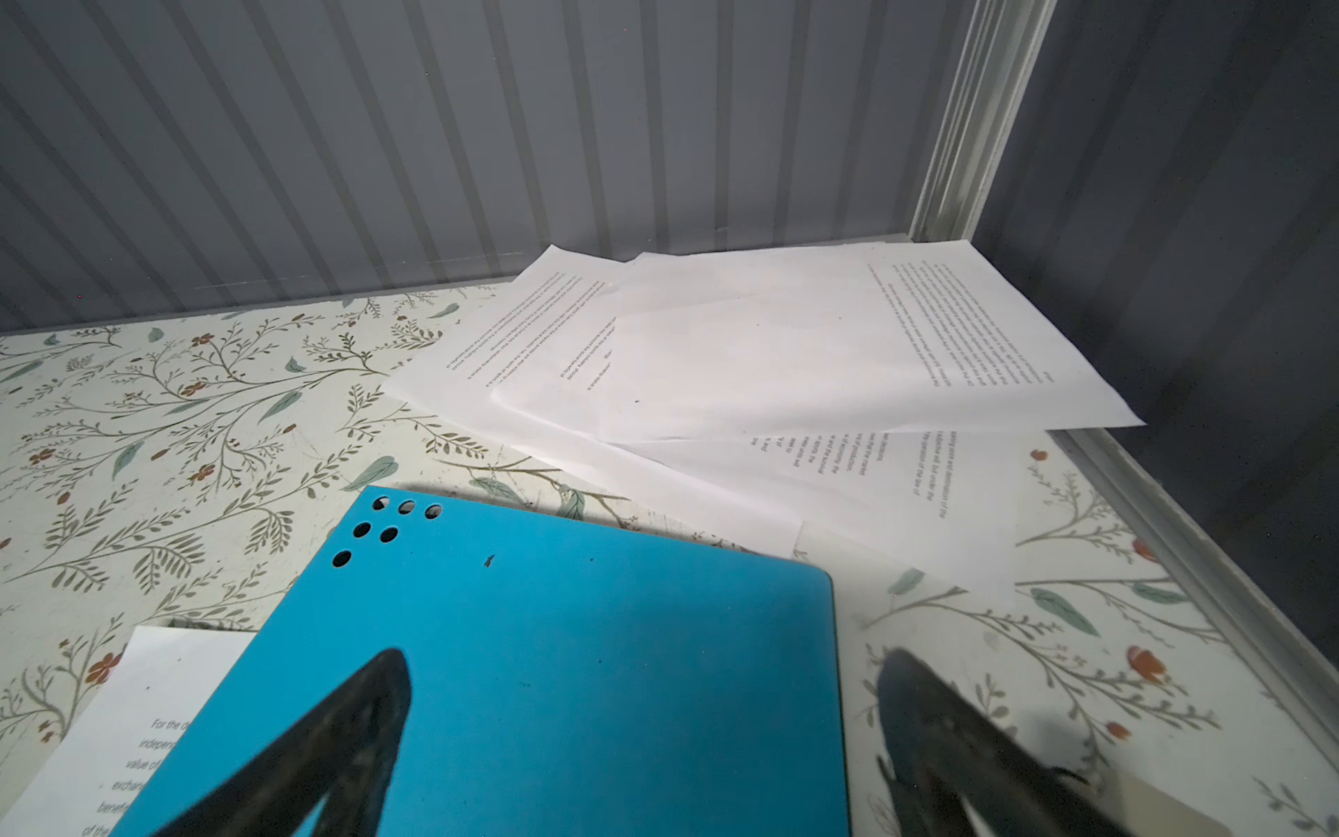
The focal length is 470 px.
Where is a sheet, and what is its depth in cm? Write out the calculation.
Location: (802, 341)
Edge pixels: (616, 346), (1059, 334)
Apparent size = sqrt((1059 - 616)^2 + (346 - 334)^2) = 443 px
Real size: about 29.4 cm
Depth = focal length * real size / apparent size = 470 * 29.4 / 443 = 31.2 cm
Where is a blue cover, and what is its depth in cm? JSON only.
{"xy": [625, 664], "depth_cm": 18.5}
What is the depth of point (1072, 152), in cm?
31.5
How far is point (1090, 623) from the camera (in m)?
0.19
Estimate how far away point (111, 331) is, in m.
0.44
